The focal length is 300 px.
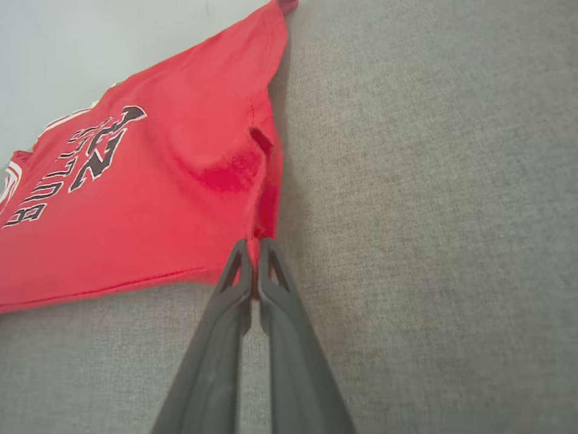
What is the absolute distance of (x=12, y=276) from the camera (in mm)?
188

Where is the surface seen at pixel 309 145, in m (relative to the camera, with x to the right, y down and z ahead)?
(0.011, -0.041, 0.175)

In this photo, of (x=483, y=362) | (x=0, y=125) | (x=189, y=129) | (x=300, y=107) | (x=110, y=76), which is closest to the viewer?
(x=483, y=362)

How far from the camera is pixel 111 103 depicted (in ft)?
1.076

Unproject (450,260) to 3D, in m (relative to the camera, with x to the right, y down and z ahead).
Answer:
(0.061, 0.016, 0.116)

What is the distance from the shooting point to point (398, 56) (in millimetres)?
188

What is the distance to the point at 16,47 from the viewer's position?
19.97 inches

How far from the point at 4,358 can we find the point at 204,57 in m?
0.306

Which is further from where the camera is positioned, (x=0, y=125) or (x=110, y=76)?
(x=0, y=125)

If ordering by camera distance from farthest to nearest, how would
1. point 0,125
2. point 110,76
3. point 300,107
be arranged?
1. point 0,125
2. point 110,76
3. point 300,107

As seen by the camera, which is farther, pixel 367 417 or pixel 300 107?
pixel 300 107

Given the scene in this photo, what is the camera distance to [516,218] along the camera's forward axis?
0.115m

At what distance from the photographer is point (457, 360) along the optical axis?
99 mm

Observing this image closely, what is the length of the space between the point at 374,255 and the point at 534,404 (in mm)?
69

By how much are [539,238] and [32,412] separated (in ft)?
0.916

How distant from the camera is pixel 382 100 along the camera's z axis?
0.172m

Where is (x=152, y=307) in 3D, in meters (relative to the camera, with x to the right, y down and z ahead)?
(-0.078, 0.051, 0.160)

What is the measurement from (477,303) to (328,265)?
0.057 metres

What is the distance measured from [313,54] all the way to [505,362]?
218 millimetres

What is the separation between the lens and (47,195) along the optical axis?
0.868 ft

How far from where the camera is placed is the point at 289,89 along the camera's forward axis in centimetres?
21.3

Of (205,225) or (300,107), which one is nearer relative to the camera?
(205,225)

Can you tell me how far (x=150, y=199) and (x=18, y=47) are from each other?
1.946 feet
